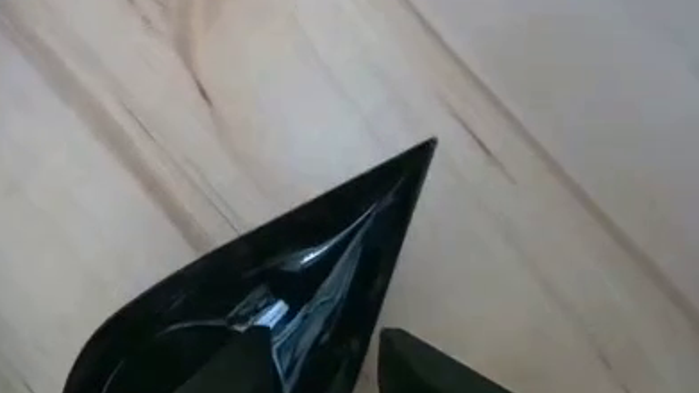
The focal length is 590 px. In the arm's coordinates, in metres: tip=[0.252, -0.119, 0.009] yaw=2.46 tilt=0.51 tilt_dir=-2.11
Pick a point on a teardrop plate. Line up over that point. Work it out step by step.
Teardrop plate: at (233, 292)
Spot straight below the gripper: (325, 350)
Error right in the picture ~ -0.018 m
Error up in the picture ~ 0.011 m
Picture right, in the arm's axes = (cos(yaw), sin(yaw)) = (cos(2.46), sin(2.46)) = (-0.777, 0.630)
Picture up, in the arm's axes = (-sin(yaw), cos(yaw)) = (-0.630, -0.777)
Move = error right * picture right + error up * picture up = -0.018 * (-0.777, 0.630) + 0.011 * (-0.630, -0.777) = (0.007, -0.020) m
Goal = tip + move = (0.252, -0.119) + (0.007, -0.020) = (0.259, -0.139) m
Distance to move = sqrt(0.007**2 + (-0.020)**2) = 0.021 m
Already lined up (within 0.02 m)? 0.021 >= 0.02, so no
